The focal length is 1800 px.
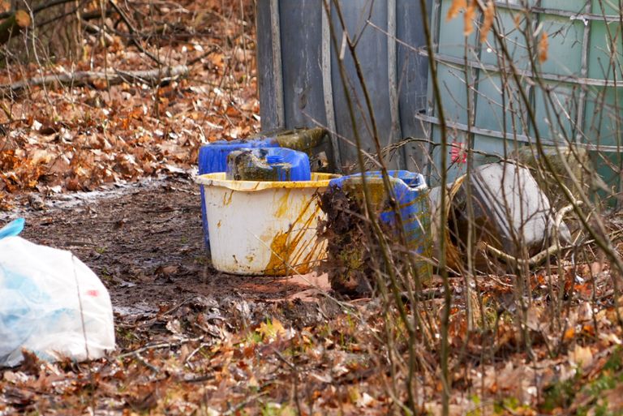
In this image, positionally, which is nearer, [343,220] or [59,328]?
[59,328]

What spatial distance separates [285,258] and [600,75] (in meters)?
2.58

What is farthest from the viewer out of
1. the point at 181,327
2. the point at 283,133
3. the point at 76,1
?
the point at 76,1

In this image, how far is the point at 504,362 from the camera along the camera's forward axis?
21.3 feet

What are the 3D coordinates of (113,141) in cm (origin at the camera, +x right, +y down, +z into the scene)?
(-198, -67, 1802)

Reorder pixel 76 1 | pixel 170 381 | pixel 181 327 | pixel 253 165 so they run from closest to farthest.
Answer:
pixel 170 381 < pixel 181 327 < pixel 253 165 < pixel 76 1

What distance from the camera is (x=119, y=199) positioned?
49.5 feet

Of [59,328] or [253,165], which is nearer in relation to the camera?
[59,328]

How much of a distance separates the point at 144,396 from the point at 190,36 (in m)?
22.4

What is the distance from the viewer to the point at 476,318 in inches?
318

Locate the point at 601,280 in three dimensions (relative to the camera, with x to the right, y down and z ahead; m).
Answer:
(1.41, 0.36, 8.79)

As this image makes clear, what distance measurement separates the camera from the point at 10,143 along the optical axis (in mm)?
16547

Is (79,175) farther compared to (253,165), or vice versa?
(79,175)

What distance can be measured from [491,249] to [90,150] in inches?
326

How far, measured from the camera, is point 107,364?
7629mm

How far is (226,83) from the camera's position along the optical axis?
23.8m

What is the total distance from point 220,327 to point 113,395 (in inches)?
78.2

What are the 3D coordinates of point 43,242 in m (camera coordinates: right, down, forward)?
(-1.85, 0.24, 12.45)

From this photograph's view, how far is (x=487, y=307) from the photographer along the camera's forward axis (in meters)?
8.87

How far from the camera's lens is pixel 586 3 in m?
10.6

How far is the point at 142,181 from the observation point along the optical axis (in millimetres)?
16297

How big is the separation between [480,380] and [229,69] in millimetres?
17788

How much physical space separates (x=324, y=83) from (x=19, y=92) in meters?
6.17
